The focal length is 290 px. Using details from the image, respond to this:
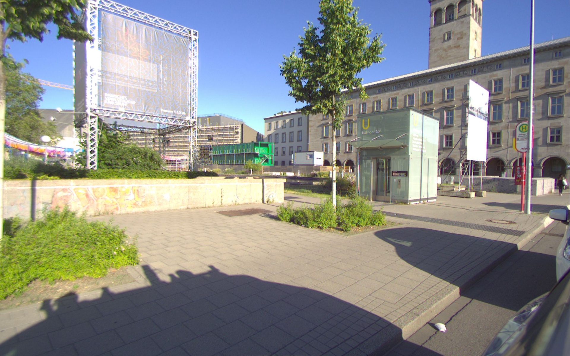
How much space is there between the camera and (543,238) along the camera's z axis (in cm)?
721

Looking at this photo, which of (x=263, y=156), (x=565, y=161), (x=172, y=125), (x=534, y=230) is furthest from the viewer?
(x=263, y=156)

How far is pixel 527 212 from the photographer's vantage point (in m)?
10.6

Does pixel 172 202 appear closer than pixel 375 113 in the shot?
Yes

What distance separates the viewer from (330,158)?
73326 millimetres

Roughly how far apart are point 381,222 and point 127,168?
12.5m

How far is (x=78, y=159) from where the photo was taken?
1532 centimetres

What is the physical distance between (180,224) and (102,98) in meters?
9.91

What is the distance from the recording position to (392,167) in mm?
13889

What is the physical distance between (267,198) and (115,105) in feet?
28.2

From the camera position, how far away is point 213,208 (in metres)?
9.54

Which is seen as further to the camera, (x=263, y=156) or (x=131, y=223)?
(x=263, y=156)

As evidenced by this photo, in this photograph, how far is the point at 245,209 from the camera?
9407 millimetres

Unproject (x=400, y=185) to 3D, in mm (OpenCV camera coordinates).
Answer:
(5487, 480, 13549)

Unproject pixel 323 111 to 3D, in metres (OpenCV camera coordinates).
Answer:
(1.11, -1.62, 7.84)

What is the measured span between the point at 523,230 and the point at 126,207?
34.6ft

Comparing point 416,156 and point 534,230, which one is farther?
point 416,156

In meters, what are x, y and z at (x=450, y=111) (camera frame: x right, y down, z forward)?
(32.24, -11.60, 56.25)

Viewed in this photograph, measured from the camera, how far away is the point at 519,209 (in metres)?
11.7

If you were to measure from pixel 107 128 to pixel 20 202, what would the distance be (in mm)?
10201

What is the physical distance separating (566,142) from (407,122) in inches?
1764

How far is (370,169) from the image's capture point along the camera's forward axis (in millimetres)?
14796

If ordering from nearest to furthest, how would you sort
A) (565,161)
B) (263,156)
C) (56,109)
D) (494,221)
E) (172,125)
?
1. (494,221)
2. (56,109)
3. (172,125)
4. (565,161)
5. (263,156)
